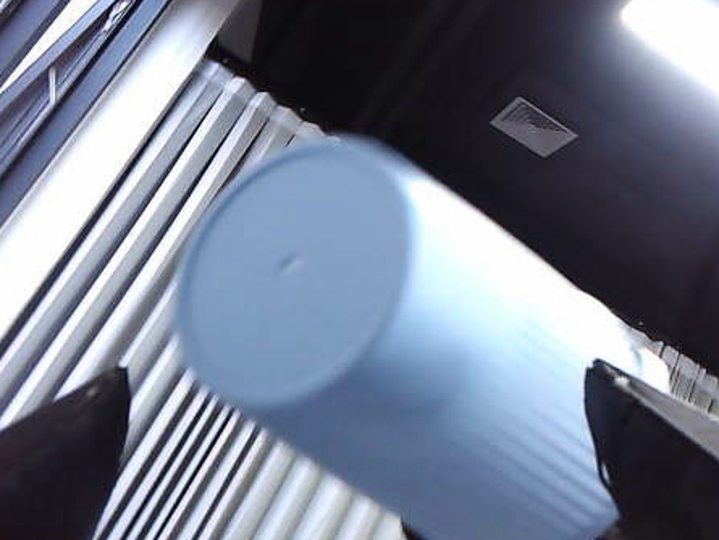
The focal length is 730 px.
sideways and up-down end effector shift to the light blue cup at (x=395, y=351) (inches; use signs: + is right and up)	(0.3, 0.0)
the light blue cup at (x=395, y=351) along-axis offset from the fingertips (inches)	0.5
